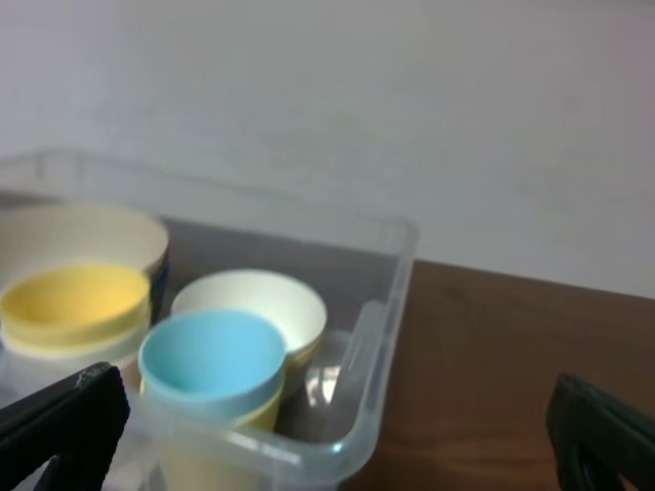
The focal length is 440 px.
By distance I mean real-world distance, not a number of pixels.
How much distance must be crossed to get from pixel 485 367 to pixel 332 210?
21.1cm

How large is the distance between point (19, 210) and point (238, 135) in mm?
284

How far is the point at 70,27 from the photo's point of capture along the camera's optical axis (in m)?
0.574

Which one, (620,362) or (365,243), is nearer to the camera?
(365,243)

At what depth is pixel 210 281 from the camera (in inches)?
14.38

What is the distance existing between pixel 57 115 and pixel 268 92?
12.38 inches

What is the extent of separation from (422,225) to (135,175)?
1.186 feet

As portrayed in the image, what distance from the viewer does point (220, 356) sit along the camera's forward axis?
261 millimetres

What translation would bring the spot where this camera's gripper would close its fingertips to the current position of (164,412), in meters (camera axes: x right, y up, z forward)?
(-0.060, -0.027, 0.067)

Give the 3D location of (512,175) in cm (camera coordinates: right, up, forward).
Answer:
(23.4, 8.9, 55.7)

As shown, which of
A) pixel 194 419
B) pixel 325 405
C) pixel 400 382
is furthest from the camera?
pixel 400 382

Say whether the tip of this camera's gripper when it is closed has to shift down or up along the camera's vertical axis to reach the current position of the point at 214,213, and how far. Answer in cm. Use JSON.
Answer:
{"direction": "up", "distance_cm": 6.6}

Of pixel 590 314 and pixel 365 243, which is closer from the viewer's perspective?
pixel 365 243

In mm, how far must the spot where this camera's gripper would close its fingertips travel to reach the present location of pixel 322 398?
279

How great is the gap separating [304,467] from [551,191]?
1.710 ft

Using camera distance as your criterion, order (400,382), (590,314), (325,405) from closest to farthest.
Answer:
(325,405), (400,382), (590,314)

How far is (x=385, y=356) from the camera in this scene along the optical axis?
0.211 m

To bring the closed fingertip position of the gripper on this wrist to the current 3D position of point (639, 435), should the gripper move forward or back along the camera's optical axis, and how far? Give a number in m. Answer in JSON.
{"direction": "back", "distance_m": 0.028}

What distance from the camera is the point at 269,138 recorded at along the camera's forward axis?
586mm

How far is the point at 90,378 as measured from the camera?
85 millimetres

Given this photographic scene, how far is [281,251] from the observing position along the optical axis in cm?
43.2

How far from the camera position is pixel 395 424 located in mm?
349

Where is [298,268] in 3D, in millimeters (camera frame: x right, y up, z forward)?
(-28, -22, 435)

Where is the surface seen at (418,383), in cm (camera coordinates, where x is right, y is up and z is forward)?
(8.1, -12.4, 39.5)

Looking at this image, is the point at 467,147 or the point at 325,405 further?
the point at 467,147

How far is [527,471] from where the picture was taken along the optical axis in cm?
32.1

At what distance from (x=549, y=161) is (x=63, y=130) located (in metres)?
0.664
